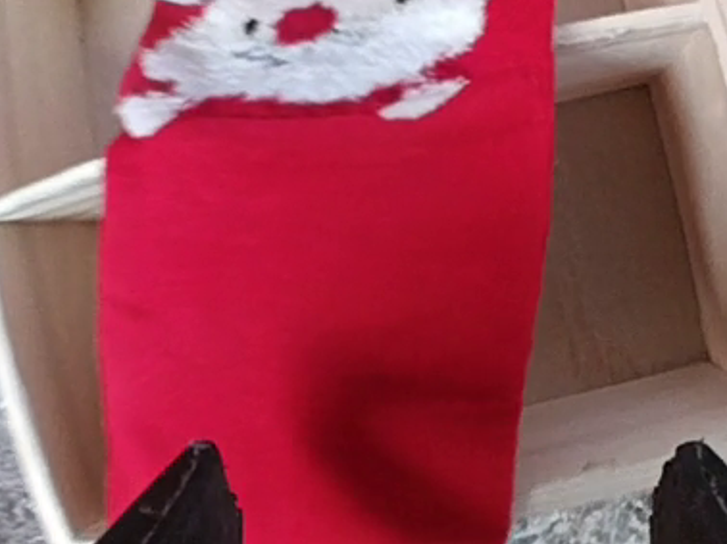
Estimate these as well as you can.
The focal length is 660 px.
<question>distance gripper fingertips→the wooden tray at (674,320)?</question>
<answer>95 millimeters</answer>
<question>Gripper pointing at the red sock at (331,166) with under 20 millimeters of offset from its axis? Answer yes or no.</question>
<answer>no</answer>
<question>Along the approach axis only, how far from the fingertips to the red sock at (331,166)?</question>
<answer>38 millimeters</answer>
